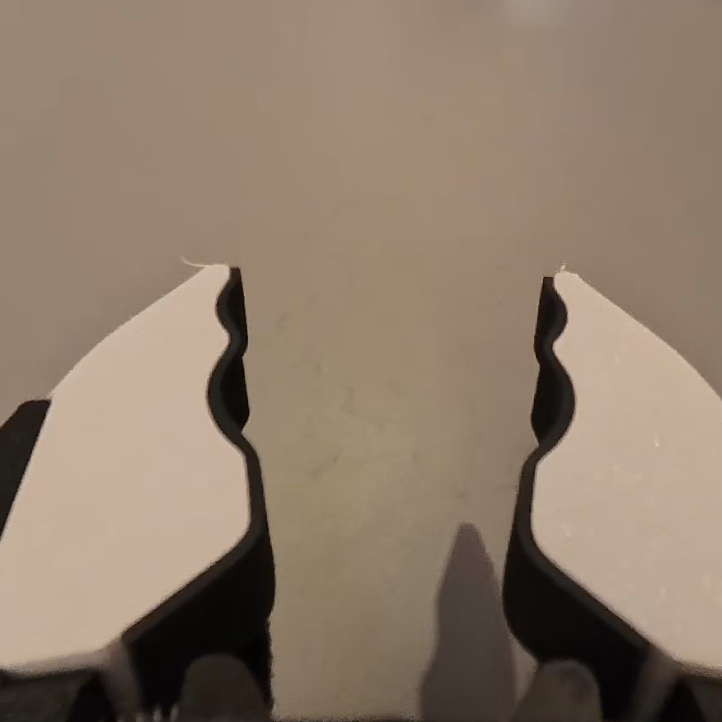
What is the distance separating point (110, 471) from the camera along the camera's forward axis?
3.23 inches

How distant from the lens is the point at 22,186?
0.25 metres

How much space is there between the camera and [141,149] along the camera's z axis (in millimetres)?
267

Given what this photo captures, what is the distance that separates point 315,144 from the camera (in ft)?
0.91

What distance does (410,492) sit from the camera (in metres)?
0.21

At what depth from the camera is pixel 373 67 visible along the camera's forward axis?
303 mm

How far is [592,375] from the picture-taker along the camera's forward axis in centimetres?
9.5

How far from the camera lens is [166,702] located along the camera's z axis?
0.07 m

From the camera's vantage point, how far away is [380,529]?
7.90 inches
